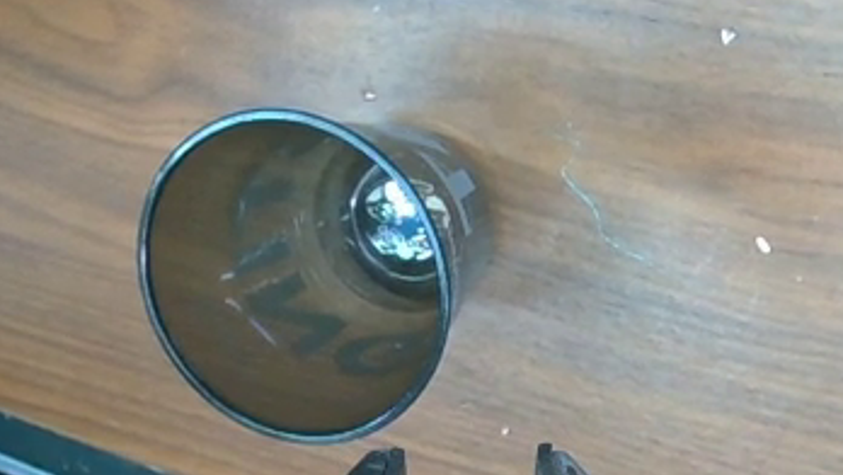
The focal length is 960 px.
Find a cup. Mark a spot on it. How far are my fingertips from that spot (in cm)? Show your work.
Where the fingertips would meet: at (465, 464), depth: about 14.9 cm
Cup: at (313, 248), depth: about 29.8 cm
Forward = object depth - fingertip depth = 29.8 - 14.9 = 14.9 cm
Right of the fingertips: about -4.9 cm
Down from the fingertips: about -4.9 cm
Distance = sqrt(forward^2 + right^2 + down^2) = sqrt(14.9^2 + (-4.9)^2 + (-4.9)^2) = 16.4 cm
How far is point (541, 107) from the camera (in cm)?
30.7
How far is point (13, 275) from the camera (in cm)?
38.9
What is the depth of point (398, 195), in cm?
31.5
